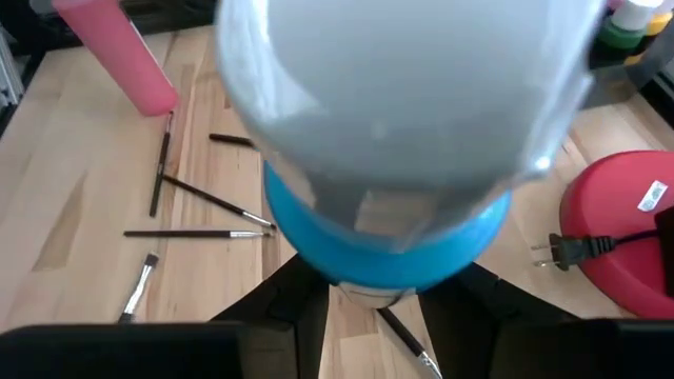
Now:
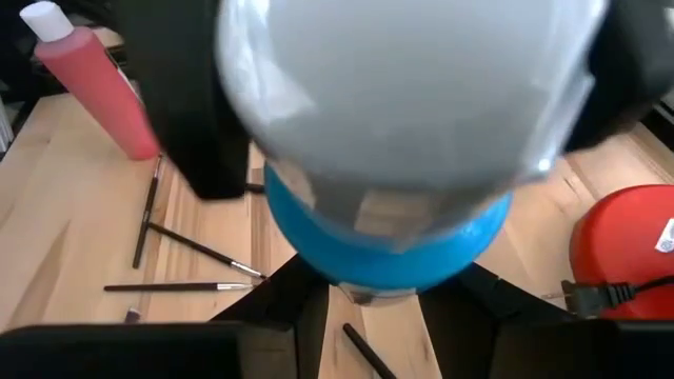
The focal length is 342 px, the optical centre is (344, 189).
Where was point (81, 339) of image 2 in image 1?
on the gripper
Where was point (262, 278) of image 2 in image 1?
[272, 229]
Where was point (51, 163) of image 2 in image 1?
[63, 117]
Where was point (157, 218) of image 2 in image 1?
[171, 171]
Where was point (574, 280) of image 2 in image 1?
[561, 233]
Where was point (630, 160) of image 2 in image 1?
[624, 127]
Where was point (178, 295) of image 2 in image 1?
[194, 241]
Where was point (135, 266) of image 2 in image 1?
[152, 215]
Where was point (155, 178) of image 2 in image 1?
[167, 133]
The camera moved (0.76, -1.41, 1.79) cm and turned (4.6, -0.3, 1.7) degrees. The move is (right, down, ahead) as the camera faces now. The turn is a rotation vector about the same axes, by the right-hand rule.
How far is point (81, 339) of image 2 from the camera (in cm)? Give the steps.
Same point in image 1: it moves with the camera, so can't triangulate
Estimated depth ≈ 3.4 cm
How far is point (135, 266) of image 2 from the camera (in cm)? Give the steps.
Same point in image 1: (152, 215)
Lens distortion: small
Corrected for the turn = (152, 215) rotated by (-4.6, 0.3, -1.7) degrees = (154, 248)
Disparity in x = 154 - 135 = 19 px
Pixels from centre = 154 - 344 = -190 px
Depth = (focal length * move right - pixels from centre * move ahead) / disparity = (342 * 0.76 - (-190) * 1.79) / 19 = (259.92 - (-340.1)) / 19 = 600.02 / 19 = 31.6 cm
